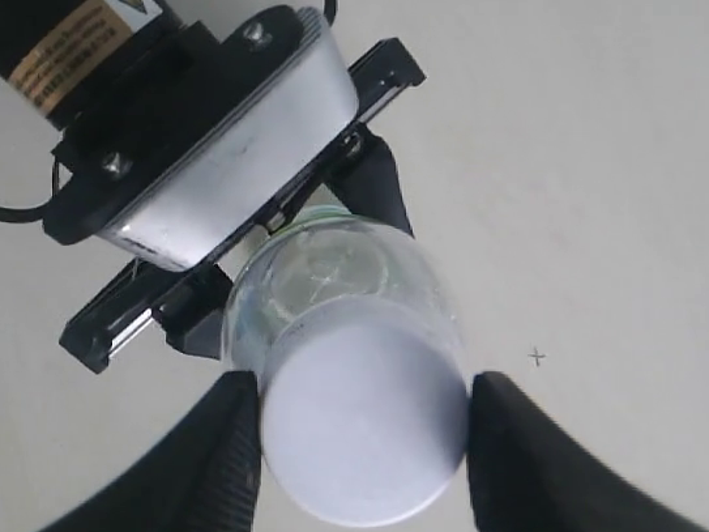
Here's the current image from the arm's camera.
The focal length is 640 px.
1. Compared to pixel column 351, row 443, how much farther from the lens is pixel column 21, row 154? (in centimetres) Reply in plain English.
Relative to the camera, pixel column 21, row 154 is deeper than pixel column 351, row 443 by 26.1 centimetres.
2. Depth of the white cap seen at column 362, row 422 from the viewer? (in centimetres) Reply in plain English.
The white cap seen at column 362, row 422 is at a depth of 9.9 centimetres.
3. How far away from the viewer does pixel column 5, row 516 sit? (in centimetres) Reply in plain English.
By my estimate, pixel column 5, row 516 is 35.1 centimetres from the camera.
